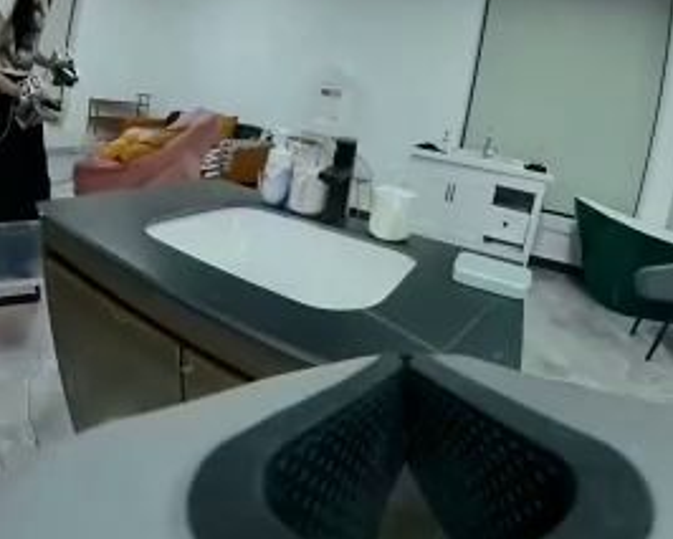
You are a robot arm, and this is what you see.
**Question:** Find the distance between the point at (x=580, y=175) and the camera.
1. 8.7 feet 2. 18.6 feet 3. 85.2 feet 4. 39.8 feet
**Answer:** 1.

**Question:** Identify whichever of the point at (x=519, y=3) and the point at (x=671, y=236) lies farther from the camera.
1. the point at (x=519, y=3) 2. the point at (x=671, y=236)
**Answer:** 1.

**Question:** What's the z-distance of the point at (x=636, y=122) from the camera?
1. 15.9 feet 2. 7.6 feet
**Answer:** 2.

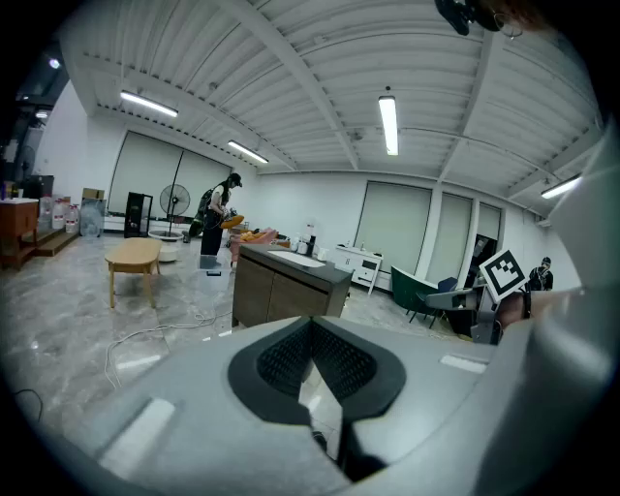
**Question:** Find the distance between the point at (x=243, y=193) and the camera.
1. 7.9 feet 2. 16.0 feet
**Answer:** 2.

**Question:** Identify whichever of the point at (x=272, y=130) and the point at (x=281, y=233) lies farther from the camera.
1. the point at (x=281, y=233) 2. the point at (x=272, y=130)
**Answer:** 1.

**Question:** What's the z-distance of the point at (x=312, y=380) from the camera?
1. 1.8 feet 2. 3.7 feet 3. 2.6 feet
**Answer:** 3.

